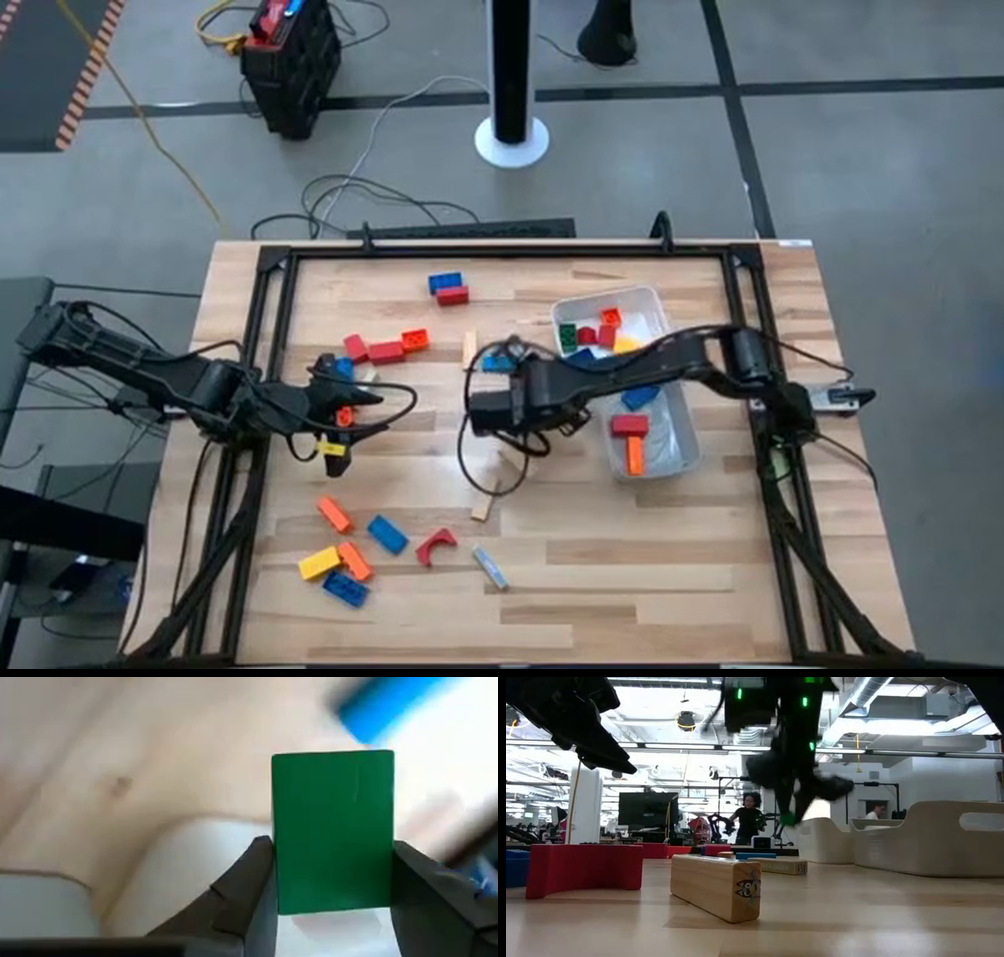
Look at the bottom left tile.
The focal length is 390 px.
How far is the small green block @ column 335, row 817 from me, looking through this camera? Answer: 8.9 cm
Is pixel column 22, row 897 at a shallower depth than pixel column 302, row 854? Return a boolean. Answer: false
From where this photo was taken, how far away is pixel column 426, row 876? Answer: 7.7 cm
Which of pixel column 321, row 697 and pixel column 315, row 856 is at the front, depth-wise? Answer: pixel column 315, row 856
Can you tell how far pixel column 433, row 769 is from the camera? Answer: 23.7 cm
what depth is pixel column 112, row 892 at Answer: 20.3 cm
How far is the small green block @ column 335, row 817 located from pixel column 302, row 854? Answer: 1.2 cm
